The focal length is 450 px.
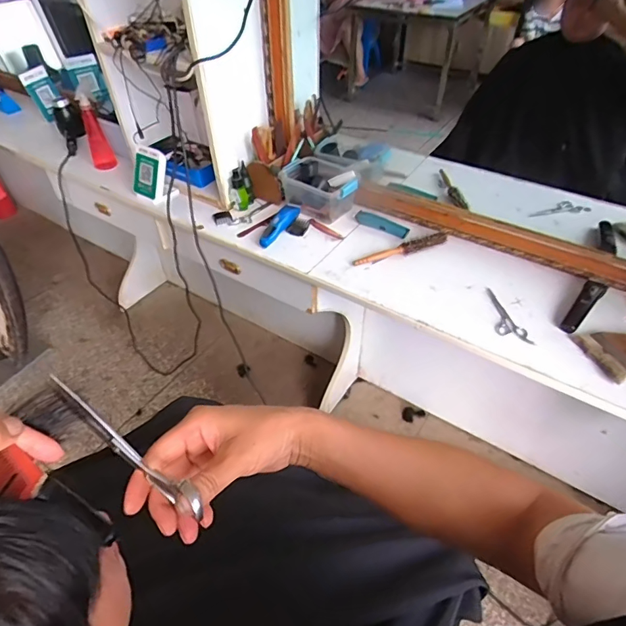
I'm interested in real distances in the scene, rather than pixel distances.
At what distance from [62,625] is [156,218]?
45.50 inches

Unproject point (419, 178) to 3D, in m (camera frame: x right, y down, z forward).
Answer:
(0.318, -0.403, 1.335)

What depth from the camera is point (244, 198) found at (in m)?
1.230

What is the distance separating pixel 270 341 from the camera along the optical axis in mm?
1816

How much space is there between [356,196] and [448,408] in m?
0.800

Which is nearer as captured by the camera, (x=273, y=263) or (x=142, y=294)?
(x=273, y=263)

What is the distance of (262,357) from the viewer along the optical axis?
1.796 meters

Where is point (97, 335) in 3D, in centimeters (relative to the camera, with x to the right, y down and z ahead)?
(-91.2, 9.6, 188.6)

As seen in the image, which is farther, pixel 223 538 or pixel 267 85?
pixel 267 85

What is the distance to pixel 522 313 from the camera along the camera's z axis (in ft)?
3.074

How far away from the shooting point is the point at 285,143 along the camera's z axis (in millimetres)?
1225

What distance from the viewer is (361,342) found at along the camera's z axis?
61.66 inches

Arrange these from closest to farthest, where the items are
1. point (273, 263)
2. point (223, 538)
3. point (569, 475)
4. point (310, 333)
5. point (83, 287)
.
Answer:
point (223, 538), point (273, 263), point (569, 475), point (310, 333), point (83, 287)

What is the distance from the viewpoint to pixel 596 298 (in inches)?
37.52

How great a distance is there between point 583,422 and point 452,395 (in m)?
0.384

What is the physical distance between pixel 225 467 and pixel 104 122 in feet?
4.680

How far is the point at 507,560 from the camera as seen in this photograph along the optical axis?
0.352 meters

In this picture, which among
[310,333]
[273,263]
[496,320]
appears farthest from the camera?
[310,333]

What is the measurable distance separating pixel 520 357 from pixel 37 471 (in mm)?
804

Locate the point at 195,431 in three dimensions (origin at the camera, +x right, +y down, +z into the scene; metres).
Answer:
(-0.087, 0.088, 0.332)

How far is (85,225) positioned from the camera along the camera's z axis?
2.227 metres

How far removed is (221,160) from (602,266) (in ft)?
3.120

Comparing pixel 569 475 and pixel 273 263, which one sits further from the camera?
pixel 569 475
